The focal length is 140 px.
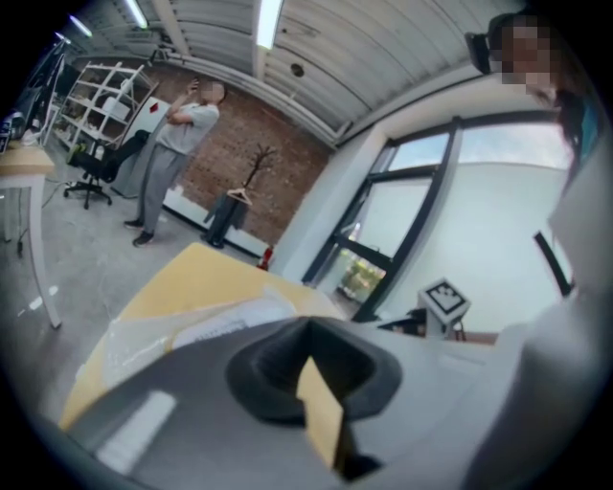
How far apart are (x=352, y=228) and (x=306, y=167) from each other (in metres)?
1.519

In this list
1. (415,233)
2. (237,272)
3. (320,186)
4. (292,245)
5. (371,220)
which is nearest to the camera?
(237,272)

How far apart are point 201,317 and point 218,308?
0.159ft

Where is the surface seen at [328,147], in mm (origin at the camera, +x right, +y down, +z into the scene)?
(381, -1837, 2383)

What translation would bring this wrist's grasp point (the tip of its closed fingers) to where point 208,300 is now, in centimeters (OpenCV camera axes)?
(-21.9, 6.2, 15.2)

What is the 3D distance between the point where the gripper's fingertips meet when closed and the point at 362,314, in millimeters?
869

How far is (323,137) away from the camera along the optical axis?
2.201m

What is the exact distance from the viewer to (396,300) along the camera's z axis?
78.9 cm

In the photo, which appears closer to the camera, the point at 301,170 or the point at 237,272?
the point at 237,272

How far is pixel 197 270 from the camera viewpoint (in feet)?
1.063

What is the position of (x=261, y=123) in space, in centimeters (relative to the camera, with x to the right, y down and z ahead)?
(-78.5, -206.2, 194.4)

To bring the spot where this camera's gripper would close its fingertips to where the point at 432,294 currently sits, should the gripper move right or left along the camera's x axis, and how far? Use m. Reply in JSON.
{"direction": "right", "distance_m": 0.176}

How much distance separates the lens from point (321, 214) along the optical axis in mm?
1532

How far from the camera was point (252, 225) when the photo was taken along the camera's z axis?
93.71 inches

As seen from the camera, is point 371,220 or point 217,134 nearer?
point 371,220

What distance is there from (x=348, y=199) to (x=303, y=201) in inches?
44.56

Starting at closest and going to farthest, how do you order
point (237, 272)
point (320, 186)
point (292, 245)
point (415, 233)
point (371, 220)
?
point (237, 272) → point (415, 233) → point (371, 220) → point (292, 245) → point (320, 186)

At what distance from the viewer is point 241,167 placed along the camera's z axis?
2.081 m

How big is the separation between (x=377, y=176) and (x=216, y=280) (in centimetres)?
168.8

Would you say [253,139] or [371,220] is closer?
[371,220]

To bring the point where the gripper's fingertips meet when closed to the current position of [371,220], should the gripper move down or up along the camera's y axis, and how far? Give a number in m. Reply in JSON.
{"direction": "up", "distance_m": 0.315}

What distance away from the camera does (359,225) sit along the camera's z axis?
154.0cm

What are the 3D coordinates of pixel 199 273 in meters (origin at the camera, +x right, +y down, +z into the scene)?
(-0.278, 0.071, 0.319)

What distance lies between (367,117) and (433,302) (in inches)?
93.07

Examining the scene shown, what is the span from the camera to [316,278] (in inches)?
66.60

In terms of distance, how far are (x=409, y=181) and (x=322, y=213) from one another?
0.923 meters

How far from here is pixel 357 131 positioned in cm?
179.2
